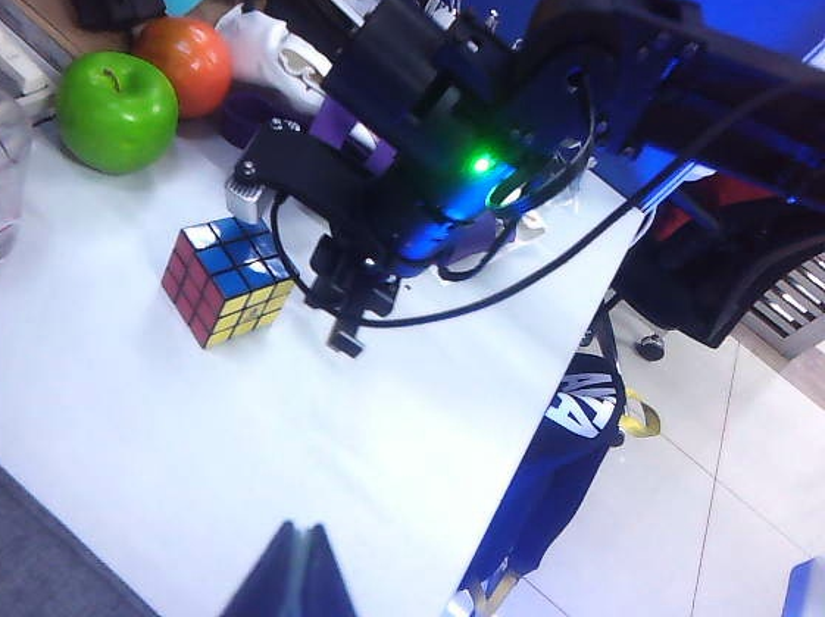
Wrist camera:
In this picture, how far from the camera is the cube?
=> The camera is separated from the cube by 39.6 centimeters.
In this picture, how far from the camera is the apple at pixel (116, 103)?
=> The camera is separated from the apple at pixel (116, 103) by 43.8 centimeters.
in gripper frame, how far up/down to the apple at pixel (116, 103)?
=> The gripper's vertical error to the apple at pixel (116, 103), expressed in its own frame, is 4.0 centimeters down.
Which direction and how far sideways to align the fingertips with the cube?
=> The side offset from the fingertips to the cube works out to 7.6 centimeters to the left.
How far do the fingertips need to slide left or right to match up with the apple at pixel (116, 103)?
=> Taken left-right from the claw, the apple at pixel (116, 103) is located 15.8 centimeters to the left.
